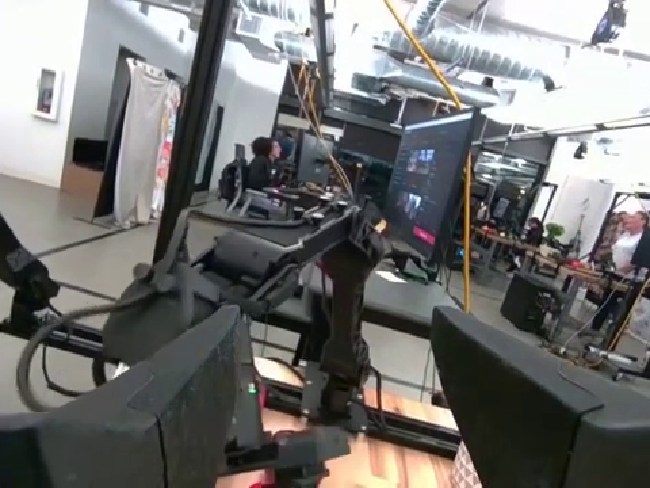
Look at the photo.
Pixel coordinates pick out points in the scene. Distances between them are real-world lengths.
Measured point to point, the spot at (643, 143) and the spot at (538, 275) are 1.93 m apart.
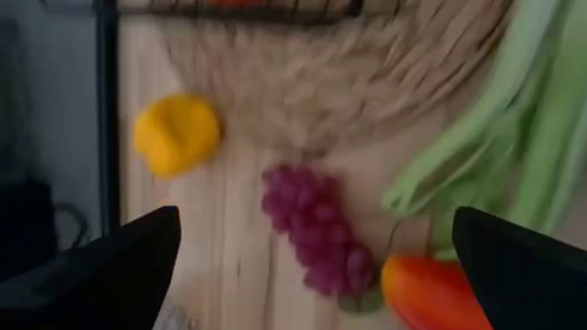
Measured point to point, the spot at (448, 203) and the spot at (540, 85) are 0.10 m apart.
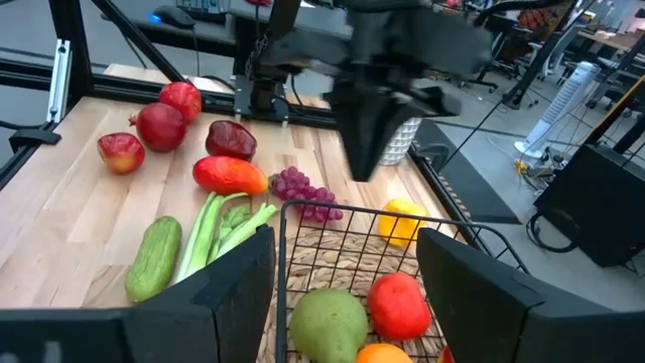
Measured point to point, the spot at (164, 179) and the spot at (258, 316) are 0.50 m apart.
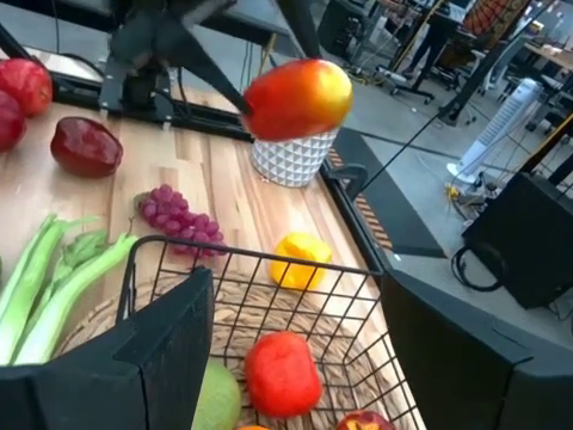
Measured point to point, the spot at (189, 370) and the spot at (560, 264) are 2.55 m apart.
